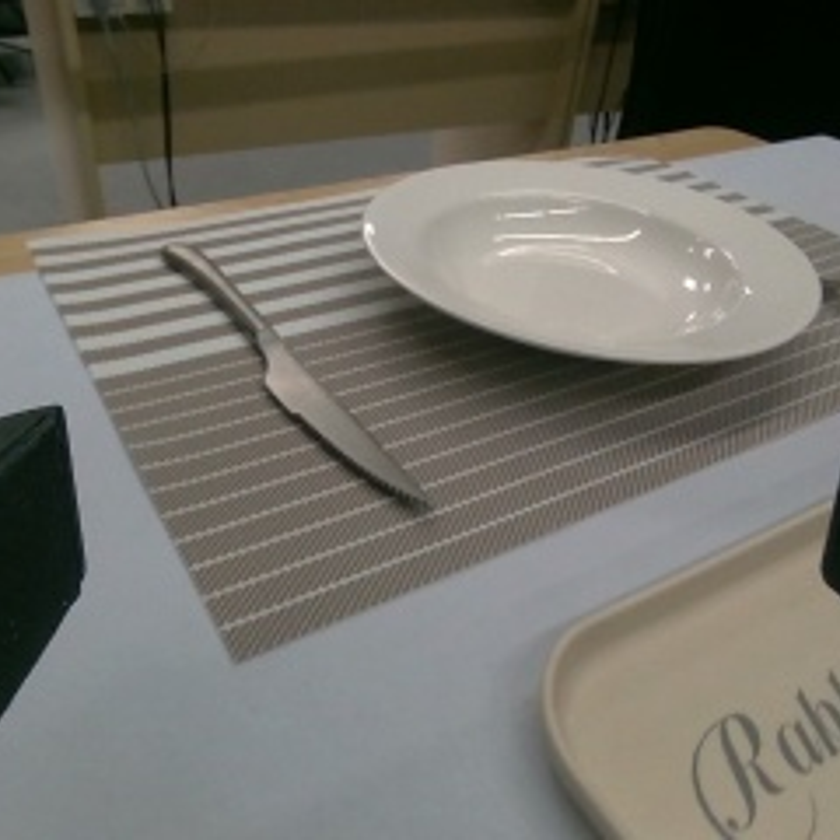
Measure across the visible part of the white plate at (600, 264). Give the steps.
Real span ≈ 20.6 cm
Opposite edges: (364, 220), (818, 303)
Apparent span = √((818 - 364)² + (303 - 220)²) = 462 px
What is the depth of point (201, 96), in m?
1.480
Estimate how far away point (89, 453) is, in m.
0.276
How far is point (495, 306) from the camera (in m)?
0.364
